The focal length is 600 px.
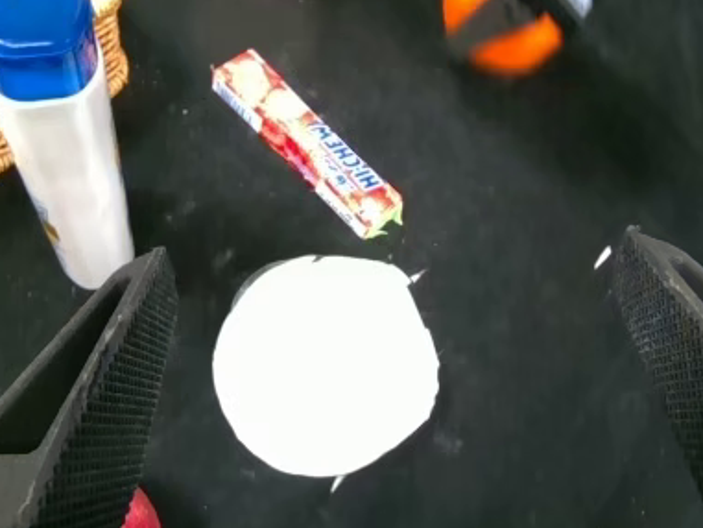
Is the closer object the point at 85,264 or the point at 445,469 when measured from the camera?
the point at 85,264

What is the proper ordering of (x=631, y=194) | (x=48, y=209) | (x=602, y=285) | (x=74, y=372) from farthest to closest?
(x=631, y=194) → (x=602, y=285) → (x=48, y=209) → (x=74, y=372)

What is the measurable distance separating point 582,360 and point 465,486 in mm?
105

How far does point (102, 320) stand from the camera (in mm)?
101

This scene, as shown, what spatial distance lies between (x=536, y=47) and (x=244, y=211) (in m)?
0.178

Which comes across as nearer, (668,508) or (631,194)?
(668,508)

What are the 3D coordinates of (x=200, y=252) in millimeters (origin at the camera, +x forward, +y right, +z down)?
(308, -78, -6)

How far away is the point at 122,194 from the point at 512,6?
19.5 cm

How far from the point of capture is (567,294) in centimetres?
35.8

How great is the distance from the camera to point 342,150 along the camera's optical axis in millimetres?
332

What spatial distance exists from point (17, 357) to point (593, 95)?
39.8 centimetres

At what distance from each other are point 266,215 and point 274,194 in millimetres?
14

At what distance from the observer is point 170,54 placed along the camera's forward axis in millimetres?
350

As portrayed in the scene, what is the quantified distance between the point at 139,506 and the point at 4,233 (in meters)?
0.154

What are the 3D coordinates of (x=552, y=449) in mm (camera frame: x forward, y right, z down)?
(317, 108, 99)

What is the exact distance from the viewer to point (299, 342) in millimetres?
274

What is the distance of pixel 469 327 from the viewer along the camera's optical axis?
33.2 cm

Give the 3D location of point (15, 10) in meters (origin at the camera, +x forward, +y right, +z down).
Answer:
(0.147, -0.083, -0.063)

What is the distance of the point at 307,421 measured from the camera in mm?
268

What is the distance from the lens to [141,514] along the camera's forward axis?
0.214 m

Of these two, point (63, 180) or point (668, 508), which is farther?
point (668, 508)

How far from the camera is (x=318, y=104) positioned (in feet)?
1.192

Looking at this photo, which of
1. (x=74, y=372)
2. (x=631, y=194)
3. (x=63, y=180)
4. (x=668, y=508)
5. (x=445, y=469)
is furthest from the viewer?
(x=631, y=194)
